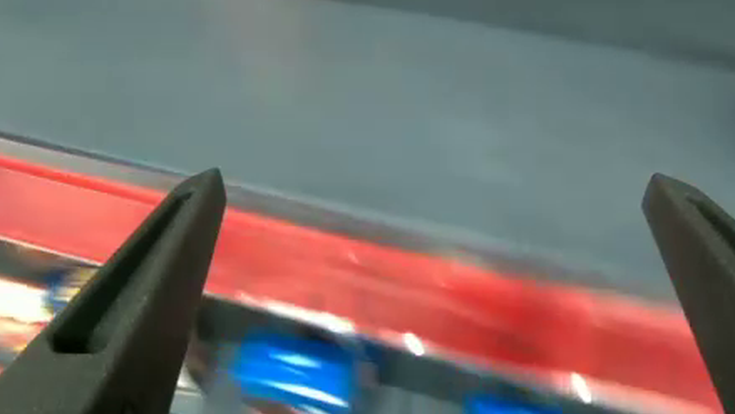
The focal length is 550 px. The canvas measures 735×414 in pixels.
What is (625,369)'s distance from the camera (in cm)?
19.6

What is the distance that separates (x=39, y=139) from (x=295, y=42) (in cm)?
11.6

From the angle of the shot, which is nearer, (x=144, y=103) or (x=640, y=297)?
(x=640, y=297)

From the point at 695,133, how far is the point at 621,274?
0.08m

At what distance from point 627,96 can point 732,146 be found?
0.05m

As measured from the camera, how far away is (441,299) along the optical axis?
0.20 metres

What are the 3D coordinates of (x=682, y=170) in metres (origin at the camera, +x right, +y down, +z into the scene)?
(0.124, -0.015, 0.211)

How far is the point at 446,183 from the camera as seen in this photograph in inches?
8.22

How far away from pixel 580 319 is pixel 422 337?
6.0cm

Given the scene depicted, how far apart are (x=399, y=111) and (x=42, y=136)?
14.4 cm

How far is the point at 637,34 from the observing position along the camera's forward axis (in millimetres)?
266

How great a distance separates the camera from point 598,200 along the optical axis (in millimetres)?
202

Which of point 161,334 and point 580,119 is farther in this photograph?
point 580,119

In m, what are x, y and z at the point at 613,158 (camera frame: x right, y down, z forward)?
(0.098, -0.019, 0.215)

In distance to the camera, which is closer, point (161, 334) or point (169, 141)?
point (161, 334)

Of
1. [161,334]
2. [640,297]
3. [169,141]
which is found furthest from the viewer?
[169,141]

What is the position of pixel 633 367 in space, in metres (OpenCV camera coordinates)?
(0.096, 0.058, 0.194)

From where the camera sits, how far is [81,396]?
71 millimetres

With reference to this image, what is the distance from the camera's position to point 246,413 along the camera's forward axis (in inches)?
21.12

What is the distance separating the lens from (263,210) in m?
0.21

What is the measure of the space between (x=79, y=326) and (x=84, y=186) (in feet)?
0.53

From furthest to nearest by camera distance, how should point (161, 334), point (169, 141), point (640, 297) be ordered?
1. point (169, 141)
2. point (640, 297)
3. point (161, 334)

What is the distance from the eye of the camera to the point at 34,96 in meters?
0.25
